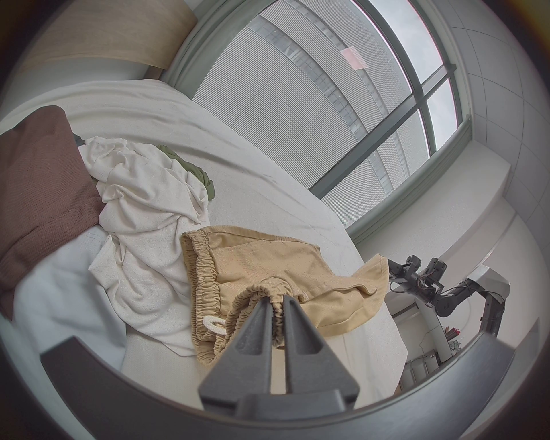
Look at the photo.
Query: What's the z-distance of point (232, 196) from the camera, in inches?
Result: I'd say 14.7 in.
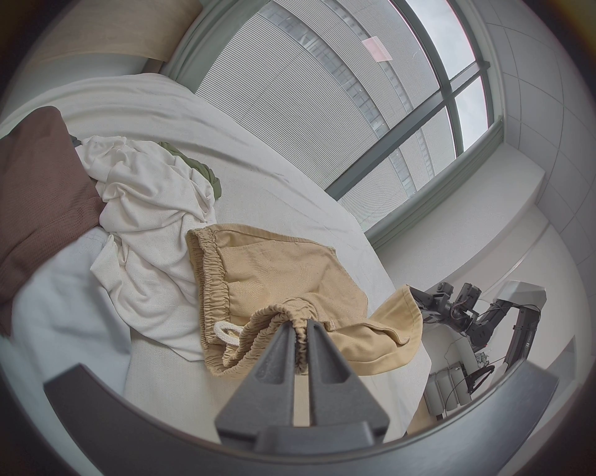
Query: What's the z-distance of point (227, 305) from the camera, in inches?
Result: I'd say 6.3 in.
